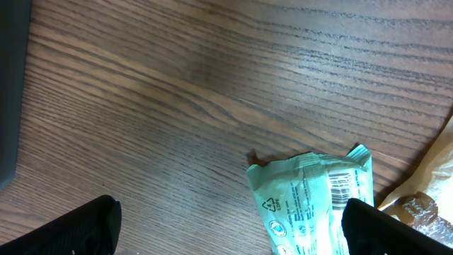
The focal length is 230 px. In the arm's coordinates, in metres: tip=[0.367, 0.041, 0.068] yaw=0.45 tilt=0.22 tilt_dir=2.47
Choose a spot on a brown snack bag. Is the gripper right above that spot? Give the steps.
Brown snack bag: pixel (417, 202)
Where the gripper would land: (235, 148)
Error right in the image ≈ 0.117 m
Error up in the image ≈ -0.025 m
Image right, in the arm's axes = (cos(yaw), sin(yaw)) = (cos(0.45), sin(0.45)) = (0.900, 0.435)
Image up, in the arm's axes = (-sin(yaw), cos(yaw)) = (-0.435, 0.900)
Move = error right * image right + error up * image up = 0.117 * (0.900, 0.435) + (-0.025) * (-0.435, 0.900) = (0.116, 0.028) m
New position = tip + move = (0.367, 0.041) + (0.116, 0.028) = (0.483, 0.069) m
Length of the move = sqrt(0.116^2 + 0.028^2) = 0.119 m
Lined up (within 0.02 m)? 0.119 >= 0.02, so no
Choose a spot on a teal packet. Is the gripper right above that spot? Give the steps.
Teal packet: pixel (304, 186)
Where the gripper would land: (235, 148)
Error right in the image ≈ 0.045 m
Error up in the image ≈ -0.016 m
Image right, in the arm's axes = (cos(yaw), sin(yaw)) = (cos(0.45), sin(0.45)) = (0.900, 0.435)
Image up, in the arm's axes = (-sin(yaw), cos(yaw)) = (-0.435, 0.900)
Move = error right * image right + error up * image up = 0.045 * (0.900, 0.435) + (-0.016) * (-0.435, 0.900) = (0.047, 0.005) m
New position = tip + move = (0.367, 0.041) + (0.047, 0.005) = (0.414, 0.046) m
Length of the move = sqrt(0.047^2 + 0.005^2) = 0.047 m
Lined up (within 0.02 m)? 0.047 >= 0.02, so no
